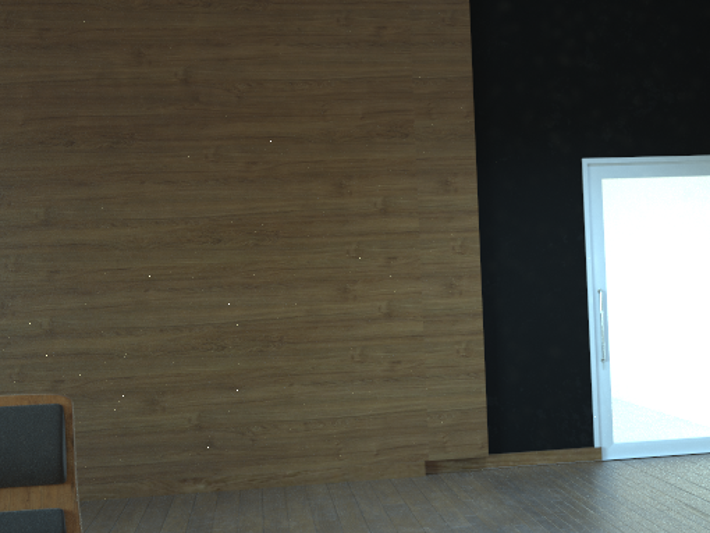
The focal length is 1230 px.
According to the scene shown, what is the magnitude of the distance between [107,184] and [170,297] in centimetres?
85

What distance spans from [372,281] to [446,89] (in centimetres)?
143

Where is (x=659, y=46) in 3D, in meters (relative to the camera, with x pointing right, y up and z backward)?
(2.20, 1.60, -8.76)

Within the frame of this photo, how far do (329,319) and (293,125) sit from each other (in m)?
1.33

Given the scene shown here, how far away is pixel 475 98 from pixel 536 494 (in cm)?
284

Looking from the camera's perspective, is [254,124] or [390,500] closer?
[390,500]

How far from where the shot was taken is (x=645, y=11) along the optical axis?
8.75 metres

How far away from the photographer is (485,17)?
8666 millimetres

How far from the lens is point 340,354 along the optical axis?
27.7ft

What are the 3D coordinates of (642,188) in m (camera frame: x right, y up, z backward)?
(2.07, 0.56, -8.76)

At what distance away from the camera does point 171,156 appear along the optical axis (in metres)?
8.38

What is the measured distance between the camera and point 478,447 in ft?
27.9

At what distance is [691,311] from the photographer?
28.8 feet

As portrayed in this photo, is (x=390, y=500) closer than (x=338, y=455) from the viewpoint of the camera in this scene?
Yes

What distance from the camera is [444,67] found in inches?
336

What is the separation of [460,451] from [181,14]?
138 inches

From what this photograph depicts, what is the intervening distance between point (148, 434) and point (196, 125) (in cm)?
207

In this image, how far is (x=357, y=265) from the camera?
8461 mm

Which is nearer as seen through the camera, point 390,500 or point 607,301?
point 390,500

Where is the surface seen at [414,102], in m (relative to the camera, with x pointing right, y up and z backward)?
(0.41, 1.13, -8.51)

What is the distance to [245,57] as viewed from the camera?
8430mm
